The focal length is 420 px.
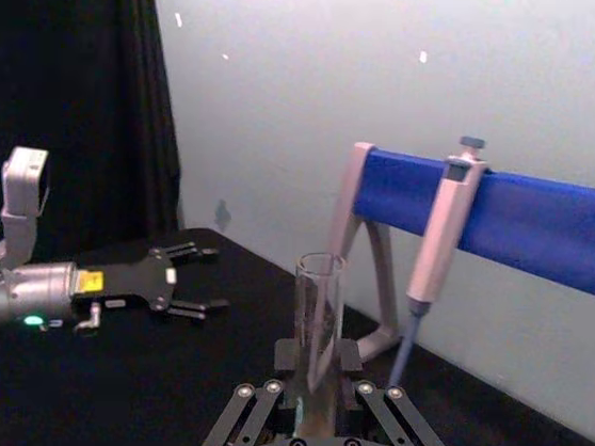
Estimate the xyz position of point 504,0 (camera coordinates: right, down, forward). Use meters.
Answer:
(0.195, -0.210, 0.390)

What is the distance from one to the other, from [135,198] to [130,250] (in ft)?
0.76

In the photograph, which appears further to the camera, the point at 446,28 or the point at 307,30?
the point at 307,30

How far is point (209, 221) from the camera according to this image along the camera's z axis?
95.7cm

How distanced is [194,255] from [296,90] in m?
0.31

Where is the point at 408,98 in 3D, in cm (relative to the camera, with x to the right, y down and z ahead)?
(13.2, -14.7, 49.4)

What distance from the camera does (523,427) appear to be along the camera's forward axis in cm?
42.3

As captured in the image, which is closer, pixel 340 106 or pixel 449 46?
pixel 449 46

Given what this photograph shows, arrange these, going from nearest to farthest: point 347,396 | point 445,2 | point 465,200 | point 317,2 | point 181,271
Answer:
point 347,396 → point 465,200 → point 445,2 → point 317,2 → point 181,271

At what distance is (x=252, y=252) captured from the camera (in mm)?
836

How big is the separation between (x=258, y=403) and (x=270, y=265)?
651 millimetres

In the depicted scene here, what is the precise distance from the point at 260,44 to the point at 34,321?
515 mm

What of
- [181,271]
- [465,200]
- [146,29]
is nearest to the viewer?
[465,200]

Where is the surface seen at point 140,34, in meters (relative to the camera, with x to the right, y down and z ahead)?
(-0.346, -0.414, 0.913)

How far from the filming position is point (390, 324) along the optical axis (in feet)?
1.80

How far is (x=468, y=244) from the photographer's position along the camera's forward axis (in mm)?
338

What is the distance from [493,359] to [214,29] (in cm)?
70.1

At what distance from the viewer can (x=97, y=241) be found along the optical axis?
99.2cm

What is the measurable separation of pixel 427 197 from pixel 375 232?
116mm

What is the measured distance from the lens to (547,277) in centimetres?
29.5

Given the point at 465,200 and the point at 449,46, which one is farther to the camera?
the point at 449,46

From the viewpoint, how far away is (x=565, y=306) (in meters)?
0.41

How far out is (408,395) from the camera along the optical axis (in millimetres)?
465
